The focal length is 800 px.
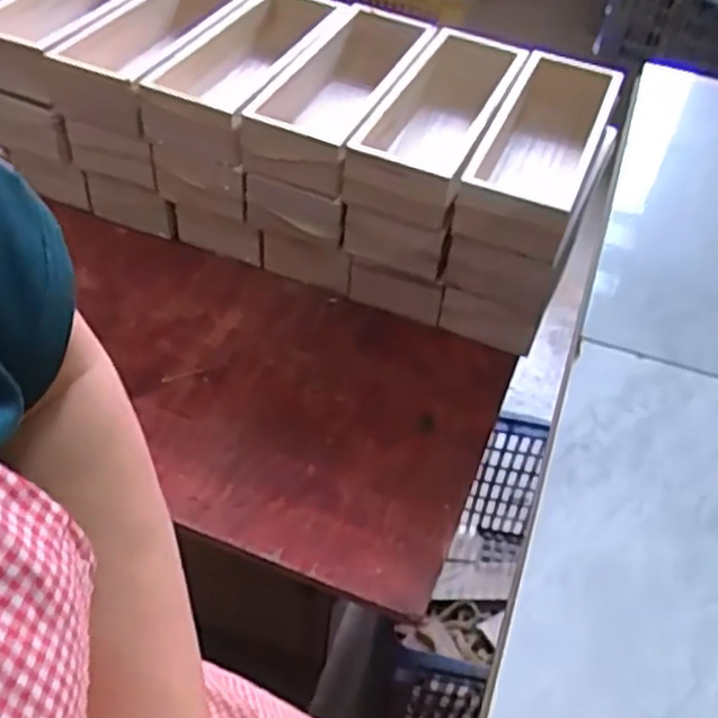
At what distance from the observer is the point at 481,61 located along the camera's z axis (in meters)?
0.88

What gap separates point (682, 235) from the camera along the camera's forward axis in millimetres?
596

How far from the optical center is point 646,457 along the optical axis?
1.450 feet

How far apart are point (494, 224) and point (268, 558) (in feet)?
1.17

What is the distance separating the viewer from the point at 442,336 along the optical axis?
2.740ft

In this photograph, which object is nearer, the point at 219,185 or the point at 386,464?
the point at 386,464

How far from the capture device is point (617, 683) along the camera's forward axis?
34.9 cm

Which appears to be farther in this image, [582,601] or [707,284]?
[707,284]

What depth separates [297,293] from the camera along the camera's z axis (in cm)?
87.9

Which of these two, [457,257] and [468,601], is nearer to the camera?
[457,257]

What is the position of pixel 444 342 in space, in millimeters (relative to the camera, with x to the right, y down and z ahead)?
(90, -18, 831)

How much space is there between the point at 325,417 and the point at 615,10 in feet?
4.29

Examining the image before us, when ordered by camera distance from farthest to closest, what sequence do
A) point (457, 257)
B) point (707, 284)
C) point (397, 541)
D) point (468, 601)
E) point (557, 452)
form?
point (468, 601) > point (457, 257) > point (397, 541) > point (707, 284) > point (557, 452)

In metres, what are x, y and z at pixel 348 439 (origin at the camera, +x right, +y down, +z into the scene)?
(-0.010, 0.076, 0.751)

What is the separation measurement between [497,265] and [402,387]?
15.1 cm

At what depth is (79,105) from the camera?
836 mm

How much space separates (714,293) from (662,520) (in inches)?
8.80

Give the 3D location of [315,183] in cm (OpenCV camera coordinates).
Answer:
(-4.2, -16.9, 77.1)

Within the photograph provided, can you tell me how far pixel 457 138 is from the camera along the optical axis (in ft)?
2.65

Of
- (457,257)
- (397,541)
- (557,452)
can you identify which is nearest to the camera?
(557,452)

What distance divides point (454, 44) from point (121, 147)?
14.66 inches

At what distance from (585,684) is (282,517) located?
0.37 m

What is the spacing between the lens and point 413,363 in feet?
2.67
